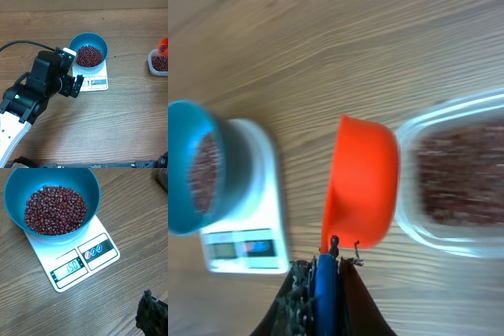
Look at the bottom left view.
Prompt: I'm the arm. In my wrist camera, how far is the blue bowl at x=49, y=170 above or below where I'm pointing?
A: down 5 centimeters B: up 5 centimeters
Response: B

Prompt: Ignoring left-right and up-down, how far ahead of the fingers along the approach axis is the white scale at x=102, y=255?
A: 47 centimeters B: 23 centimeters
Response: B

Prompt: Find the left/right offset of the white scale at x=102, y=255 relative to the tips of the gripper.
A: left 8 centimeters B: right 8 centimeters
Response: B

